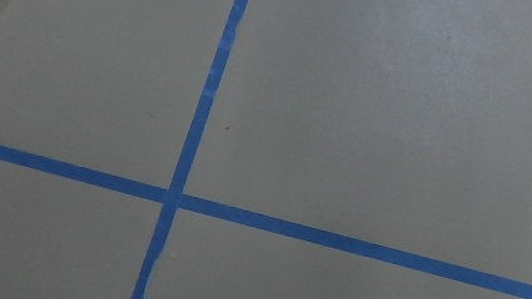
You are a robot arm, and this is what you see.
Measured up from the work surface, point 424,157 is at 0.000 meters.
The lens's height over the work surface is 0.390 meters.
